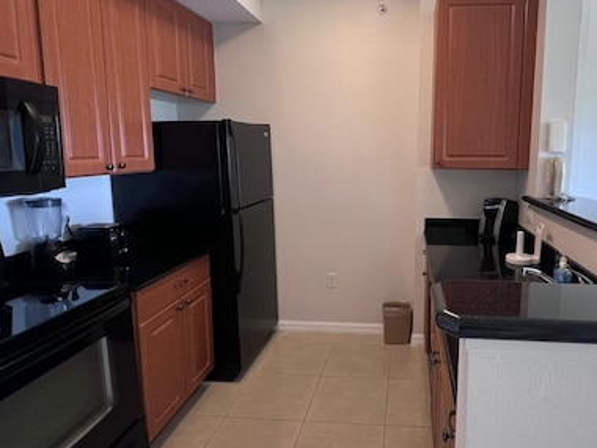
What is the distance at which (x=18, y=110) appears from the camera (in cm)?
159

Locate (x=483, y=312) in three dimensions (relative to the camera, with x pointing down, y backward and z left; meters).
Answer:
(0.15, -0.66, -0.32)

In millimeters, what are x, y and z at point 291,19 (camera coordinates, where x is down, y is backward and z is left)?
(-1498, -2950, 26)

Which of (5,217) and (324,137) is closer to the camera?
(5,217)

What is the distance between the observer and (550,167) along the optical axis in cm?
202

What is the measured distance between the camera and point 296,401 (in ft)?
8.19

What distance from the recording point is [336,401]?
8.04 feet

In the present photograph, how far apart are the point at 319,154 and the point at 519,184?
1460mm

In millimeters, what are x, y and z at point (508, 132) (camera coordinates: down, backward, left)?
(-551, -2228, -1269)

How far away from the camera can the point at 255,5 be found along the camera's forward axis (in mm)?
2867

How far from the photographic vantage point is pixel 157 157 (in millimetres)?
2620

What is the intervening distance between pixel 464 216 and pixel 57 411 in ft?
7.80

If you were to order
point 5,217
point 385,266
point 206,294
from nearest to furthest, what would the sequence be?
point 5,217
point 206,294
point 385,266

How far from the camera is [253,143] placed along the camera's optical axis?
9.27 feet

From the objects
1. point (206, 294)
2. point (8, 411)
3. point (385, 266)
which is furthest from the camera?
point (385, 266)

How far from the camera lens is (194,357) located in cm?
252

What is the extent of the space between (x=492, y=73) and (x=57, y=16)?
214 cm

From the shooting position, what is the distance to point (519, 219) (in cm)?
238

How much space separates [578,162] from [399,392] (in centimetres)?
198

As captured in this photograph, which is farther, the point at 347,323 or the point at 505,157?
the point at 347,323

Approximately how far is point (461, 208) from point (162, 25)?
2.22 meters

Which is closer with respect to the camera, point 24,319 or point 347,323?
point 24,319

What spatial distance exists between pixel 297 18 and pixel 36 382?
102 inches
